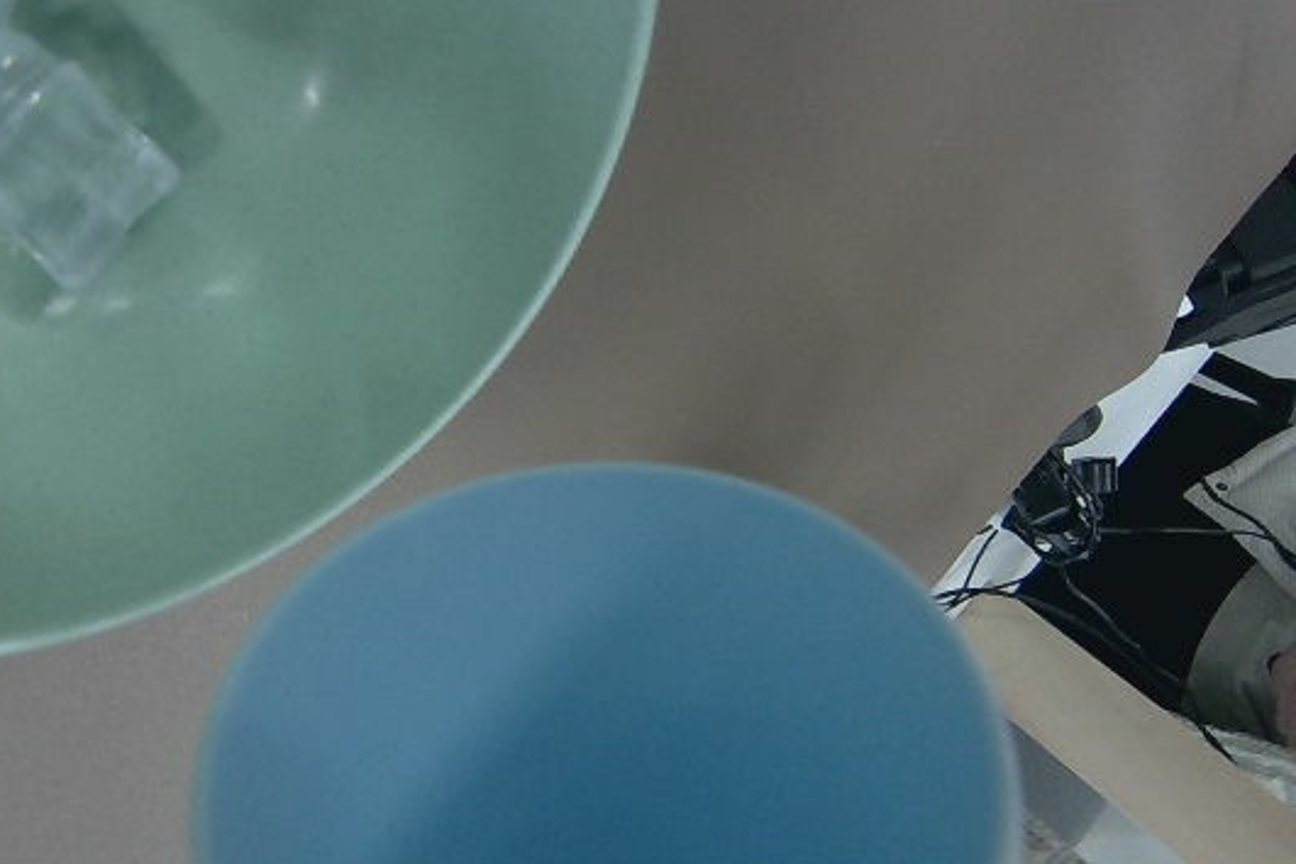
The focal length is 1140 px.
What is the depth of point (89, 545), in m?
0.148
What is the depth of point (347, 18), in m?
0.173
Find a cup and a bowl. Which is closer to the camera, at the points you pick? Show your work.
Cup: at (616, 701), depth ≈ 14.7 cm
Bowl: at (418, 164), depth ≈ 17.3 cm
Depths: 14.7 < 17.3
Closer: cup
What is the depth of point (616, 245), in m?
0.266
